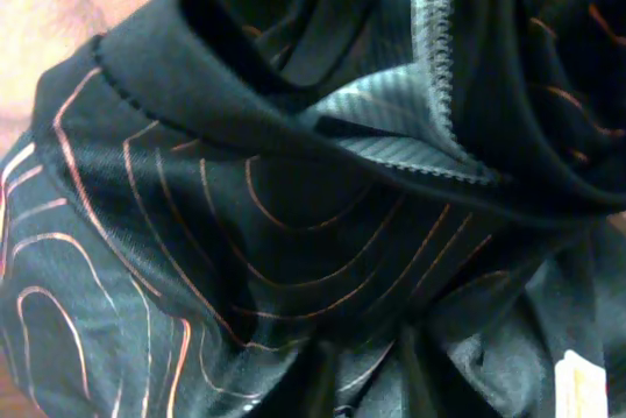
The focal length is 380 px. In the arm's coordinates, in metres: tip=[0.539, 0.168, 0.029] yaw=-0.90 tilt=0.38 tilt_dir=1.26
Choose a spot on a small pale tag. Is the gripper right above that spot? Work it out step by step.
Small pale tag: pixel (580, 376)
Going straight down, the gripper lands at: (369, 342)
Error right in the picture ~ 0.052 m
Error up in the picture ~ -0.008 m
Picture right, in the arm's axes = (cos(yaw), sin(yaw)) = (cos(-0.90), sin(-0.90)) = (0.622, -0.783)
Picture up, in the arm's axes = (-sin(yaw), cos(yaw)) = (0.783, 0.622)
Move = error right * picture right + error up * picture up = 0.052 * (0.622, -0.783) + (-0.008) * (0.783, 0.622) = (0.026, -0.046) m
Target = tip + move = (0.539, 0.168) + (0.026, -0.046) = (0.565, 0.122) m
Distance to move = sqrt(0.026**2 + (-0.046)**2) = 0.053 m
Lined up (within 0.02 m)? 0.053 >= 0.02, so no
